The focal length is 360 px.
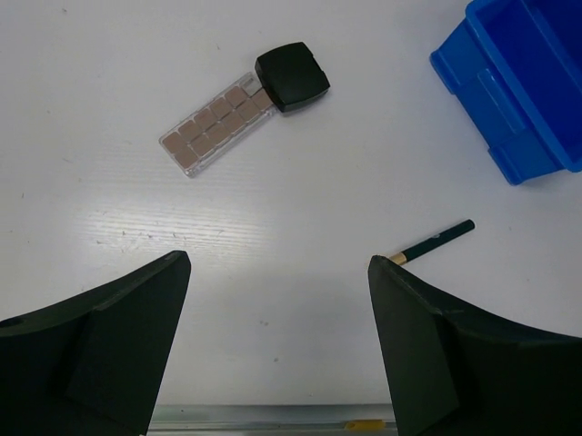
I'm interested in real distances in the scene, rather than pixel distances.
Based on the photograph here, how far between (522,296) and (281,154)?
1.053 feet

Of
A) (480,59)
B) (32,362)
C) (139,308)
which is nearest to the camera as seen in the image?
(32,362)

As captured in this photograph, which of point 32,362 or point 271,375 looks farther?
point 271,375

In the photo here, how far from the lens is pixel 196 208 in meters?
0.378

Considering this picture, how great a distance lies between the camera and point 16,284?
35.0 centimetres

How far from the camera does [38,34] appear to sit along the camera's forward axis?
38.0 cm

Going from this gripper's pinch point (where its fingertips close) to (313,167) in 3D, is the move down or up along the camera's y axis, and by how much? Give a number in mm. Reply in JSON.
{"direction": "up", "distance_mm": 76}

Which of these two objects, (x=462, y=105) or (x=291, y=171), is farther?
(x=462, y=105)

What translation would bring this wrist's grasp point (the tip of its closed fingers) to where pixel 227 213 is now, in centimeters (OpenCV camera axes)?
(-6.1, -2.5, 23.1)

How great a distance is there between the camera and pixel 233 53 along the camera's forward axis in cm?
40.1

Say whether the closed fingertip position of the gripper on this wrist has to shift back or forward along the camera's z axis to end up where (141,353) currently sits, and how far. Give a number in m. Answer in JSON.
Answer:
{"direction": "back", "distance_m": 0.044}

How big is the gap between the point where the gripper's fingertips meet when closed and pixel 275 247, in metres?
0.234

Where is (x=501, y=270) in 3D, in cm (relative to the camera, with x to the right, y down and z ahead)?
(24.3, 5.7, 40.9)

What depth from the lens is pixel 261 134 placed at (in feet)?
1.294

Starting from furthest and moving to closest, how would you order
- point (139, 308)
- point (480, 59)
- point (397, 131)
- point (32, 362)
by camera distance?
point (397, 131) → point (480, 59) → point (139, 308) → point (32, 362)

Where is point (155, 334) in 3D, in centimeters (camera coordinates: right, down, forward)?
(-4.4, 3.7, 11.6)

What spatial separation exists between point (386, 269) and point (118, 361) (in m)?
0.088

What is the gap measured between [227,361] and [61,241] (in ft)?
0.685

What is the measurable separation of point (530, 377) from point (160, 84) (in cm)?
41.8

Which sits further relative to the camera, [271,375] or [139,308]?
[271,375]

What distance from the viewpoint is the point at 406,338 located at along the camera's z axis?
0.335ft

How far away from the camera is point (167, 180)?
37.8 centimetres

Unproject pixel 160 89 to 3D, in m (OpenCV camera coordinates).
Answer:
(-0.142, -0.144, 0.387)

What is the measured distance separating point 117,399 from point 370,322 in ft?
1.072

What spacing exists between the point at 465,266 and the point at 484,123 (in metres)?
0.167

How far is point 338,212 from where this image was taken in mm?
395

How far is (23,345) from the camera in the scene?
60 mm
